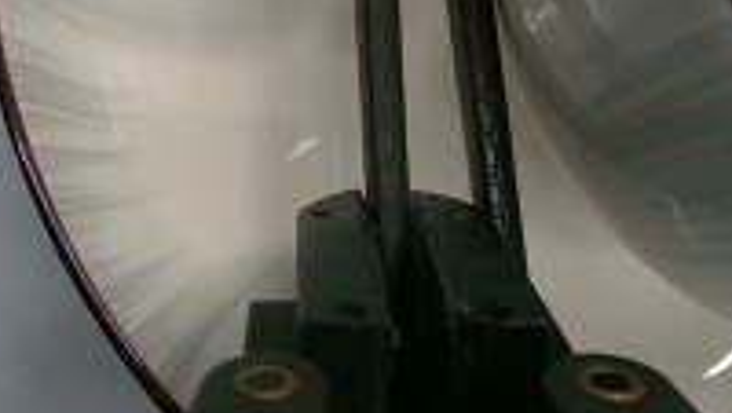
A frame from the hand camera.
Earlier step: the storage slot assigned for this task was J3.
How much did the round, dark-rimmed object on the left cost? The photo can't show what it cost, so I can't tell.
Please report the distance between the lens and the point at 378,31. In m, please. 0.094 meters
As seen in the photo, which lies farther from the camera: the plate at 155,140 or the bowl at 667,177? The plate
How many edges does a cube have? Twelve edges
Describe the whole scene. A black gripper with two brass-coloured rings reaches in from the bottom, and two long dark rods extend upward from around it. Behind them is a large, pale, round object with a dark rim and streaky reflections. Part of another shiny, curved, greyish object shows at the upper right.
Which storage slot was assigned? The assigned storage slot was J3.
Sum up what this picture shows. It shows a close view of a black gripper and two dark rods in front of pale, shiny, rounded objects.
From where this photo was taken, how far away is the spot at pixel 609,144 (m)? 0.092 meters
